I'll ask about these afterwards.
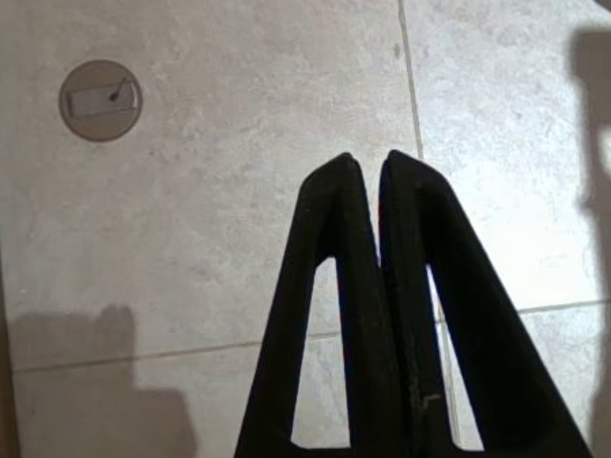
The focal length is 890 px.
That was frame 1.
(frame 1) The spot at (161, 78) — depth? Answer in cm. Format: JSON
{"estimate_cm": 62.5}
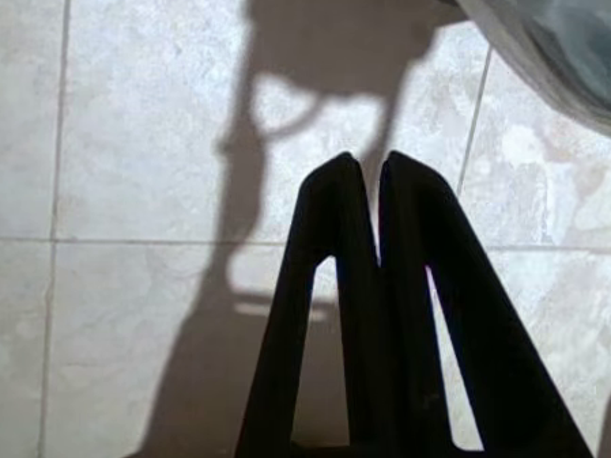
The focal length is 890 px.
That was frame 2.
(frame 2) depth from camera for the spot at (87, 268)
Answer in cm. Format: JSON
{"estimate_cm": 61.8}
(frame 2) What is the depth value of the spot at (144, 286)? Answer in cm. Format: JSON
{"estimate_cm": 63.8}
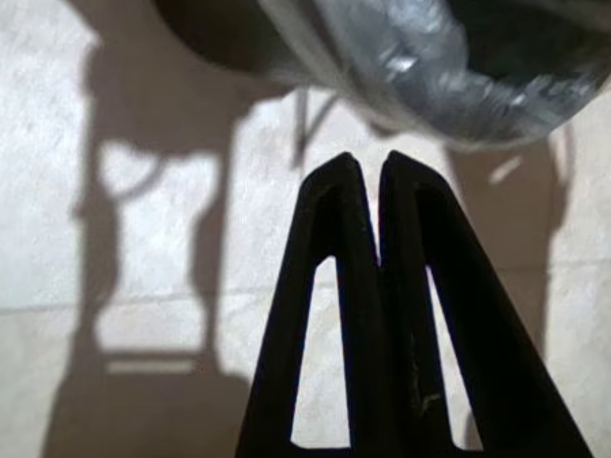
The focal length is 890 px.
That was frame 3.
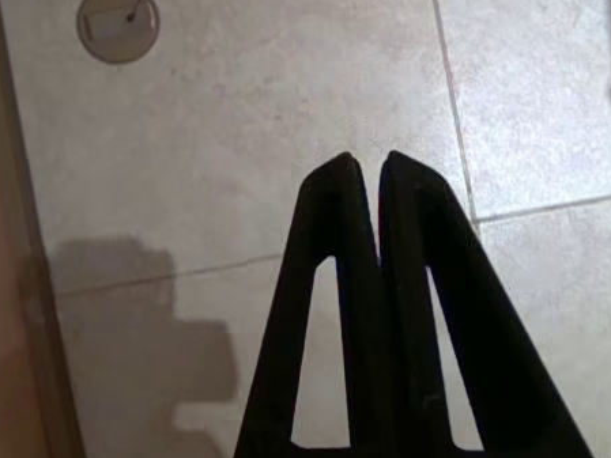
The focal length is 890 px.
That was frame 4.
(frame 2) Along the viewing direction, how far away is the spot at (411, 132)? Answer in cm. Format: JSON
{"estimate_cm": 66.5}
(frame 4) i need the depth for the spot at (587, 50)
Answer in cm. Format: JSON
{"estimate_cm": 61.6}
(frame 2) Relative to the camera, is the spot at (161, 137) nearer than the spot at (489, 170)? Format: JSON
{"estimate": true}
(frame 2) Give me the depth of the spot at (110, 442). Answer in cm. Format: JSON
{"estimate_cm": 67.7}
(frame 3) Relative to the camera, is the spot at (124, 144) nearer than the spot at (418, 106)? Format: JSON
{"estimate": false}
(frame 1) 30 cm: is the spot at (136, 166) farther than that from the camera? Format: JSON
{"estimate": true}
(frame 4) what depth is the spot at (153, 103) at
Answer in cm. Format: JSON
{"estimate_cm": 61.7}
